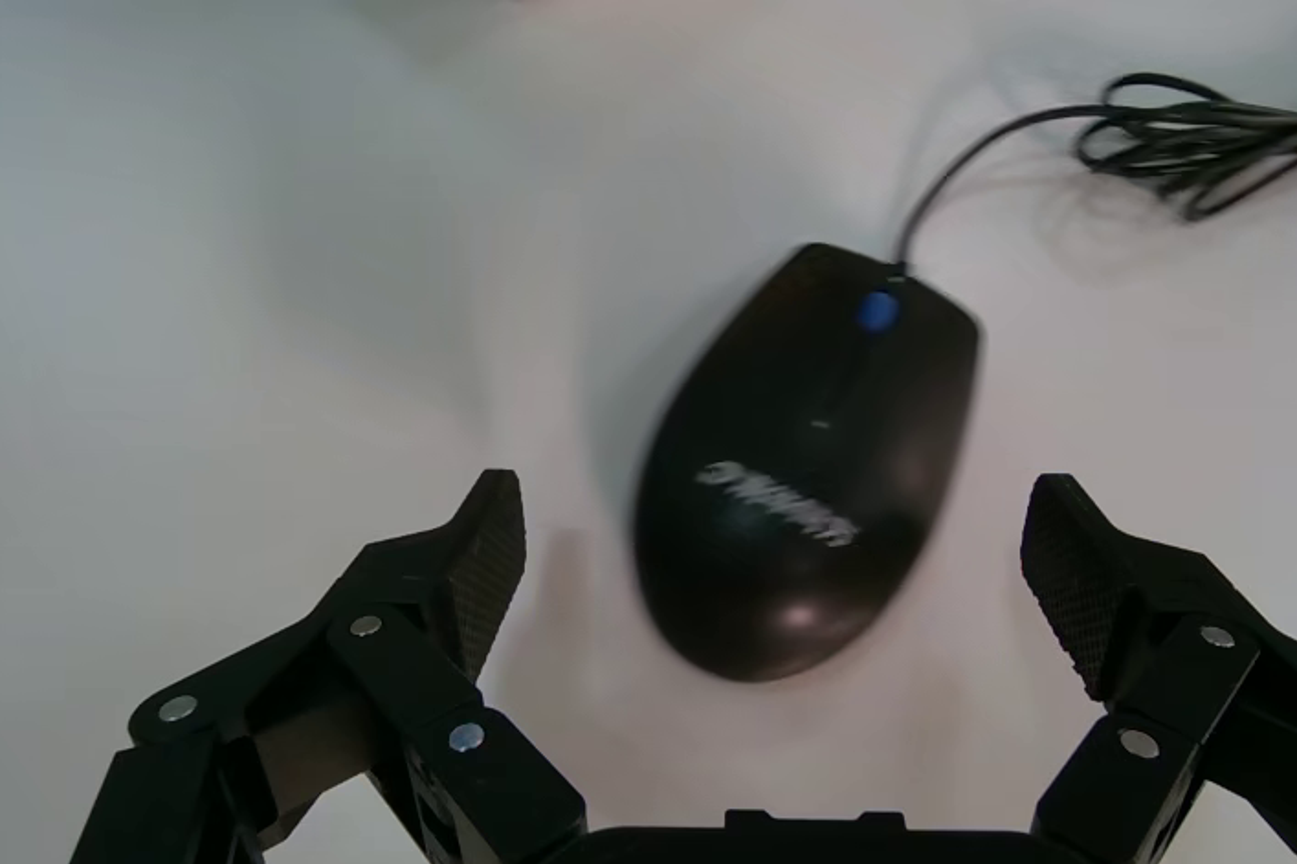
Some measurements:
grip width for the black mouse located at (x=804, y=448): 2.4 inches.
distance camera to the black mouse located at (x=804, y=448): 6.4 inches.
